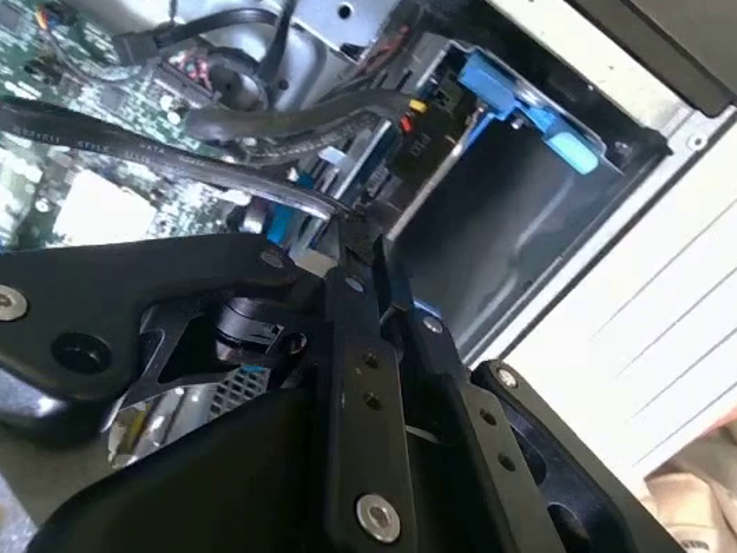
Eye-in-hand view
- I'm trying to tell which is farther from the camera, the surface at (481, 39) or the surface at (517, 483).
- the surface at (481, 39)
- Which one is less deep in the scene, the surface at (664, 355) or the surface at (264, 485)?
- the surface at (264, 485)
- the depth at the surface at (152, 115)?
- 28.4 centimeters
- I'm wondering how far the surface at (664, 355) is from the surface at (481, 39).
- 32.3 centimeters
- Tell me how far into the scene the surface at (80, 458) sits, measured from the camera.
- 6.6 centimeters
